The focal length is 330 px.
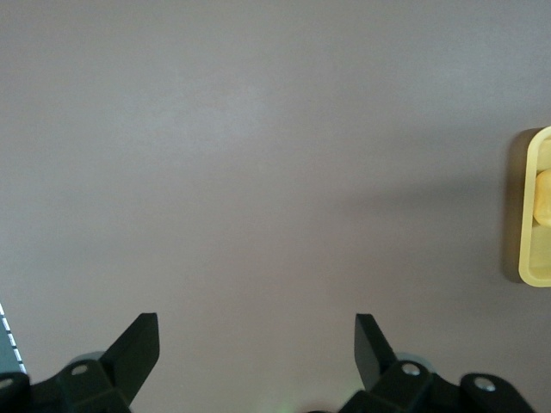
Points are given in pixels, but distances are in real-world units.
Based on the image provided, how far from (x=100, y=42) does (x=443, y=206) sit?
64.8cm

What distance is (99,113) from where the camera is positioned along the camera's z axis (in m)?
0.596

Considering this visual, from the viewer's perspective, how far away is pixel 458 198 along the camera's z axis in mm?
555

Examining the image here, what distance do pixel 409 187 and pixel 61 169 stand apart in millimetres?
641

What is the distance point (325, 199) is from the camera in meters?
0.583

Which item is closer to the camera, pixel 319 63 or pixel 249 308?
pixel 319 63

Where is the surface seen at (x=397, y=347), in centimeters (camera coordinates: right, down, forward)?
(22.9, 26.3, 63.6)

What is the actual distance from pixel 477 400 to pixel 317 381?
0.662 meters

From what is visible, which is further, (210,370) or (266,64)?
(210,370)

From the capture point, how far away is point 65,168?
2.073 feet

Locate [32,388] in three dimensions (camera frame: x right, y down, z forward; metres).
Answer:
(-0.076, 0.056, 0.103)

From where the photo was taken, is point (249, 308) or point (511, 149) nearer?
point (511, 149)

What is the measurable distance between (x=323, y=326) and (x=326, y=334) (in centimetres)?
1.8

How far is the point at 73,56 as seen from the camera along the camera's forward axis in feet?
1.893

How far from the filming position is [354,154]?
1.830 ft

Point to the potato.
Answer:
(543, 198)

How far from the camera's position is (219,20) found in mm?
533

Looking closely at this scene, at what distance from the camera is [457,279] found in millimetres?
589
